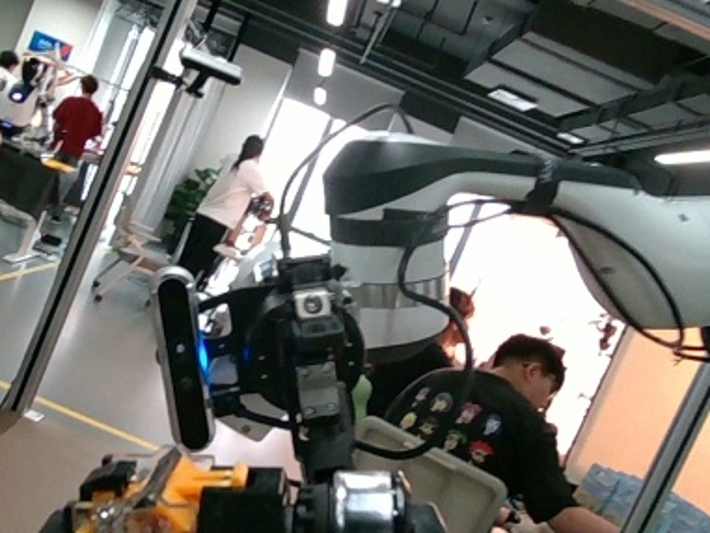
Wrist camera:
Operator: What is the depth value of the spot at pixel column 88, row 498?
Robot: approx. 0.14 m
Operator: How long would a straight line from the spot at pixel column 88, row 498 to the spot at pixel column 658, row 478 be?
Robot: approx. 1.46 m
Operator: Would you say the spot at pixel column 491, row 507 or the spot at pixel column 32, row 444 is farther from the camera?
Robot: the spot at pixel column 491, row 507
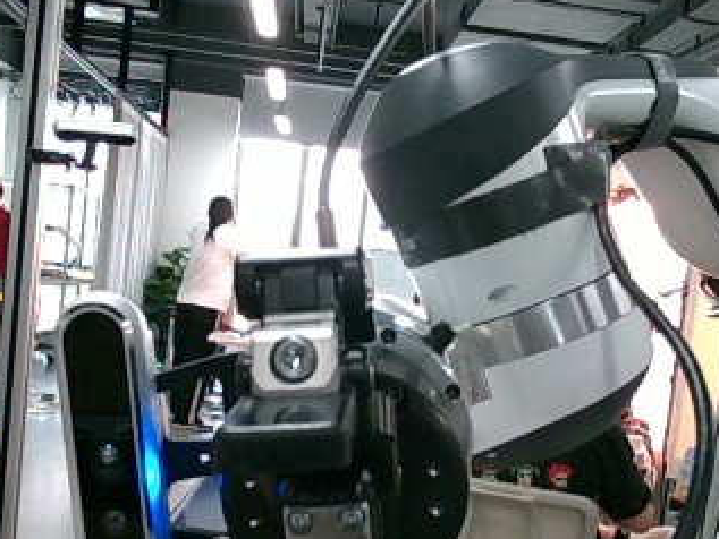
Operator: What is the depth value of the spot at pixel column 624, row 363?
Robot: approx. 0.39 m
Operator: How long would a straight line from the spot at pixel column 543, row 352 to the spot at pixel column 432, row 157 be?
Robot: approx. 0.10 m
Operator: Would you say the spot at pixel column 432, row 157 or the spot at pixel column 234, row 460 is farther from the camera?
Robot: the spot at pixel column 432, row 157
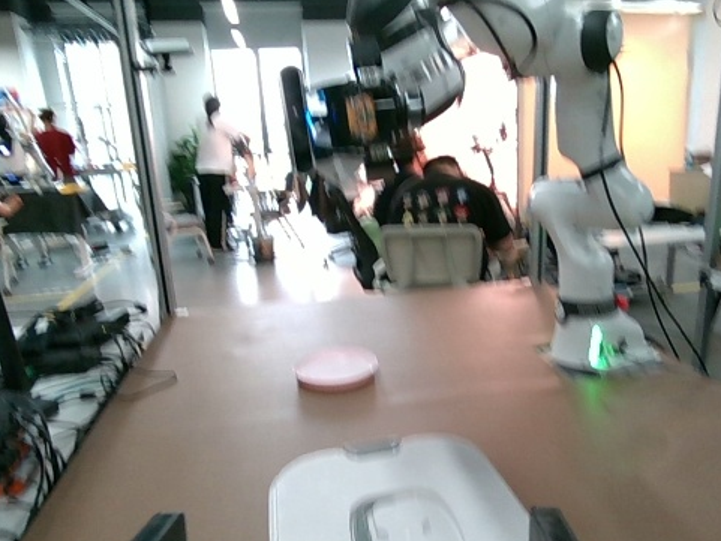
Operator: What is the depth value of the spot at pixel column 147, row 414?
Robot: approx. 1.14 m
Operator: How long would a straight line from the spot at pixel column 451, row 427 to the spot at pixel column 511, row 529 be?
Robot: approx. 0.50 m
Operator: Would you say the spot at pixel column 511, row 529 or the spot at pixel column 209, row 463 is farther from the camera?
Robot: the spot at pixel column 209, row 463
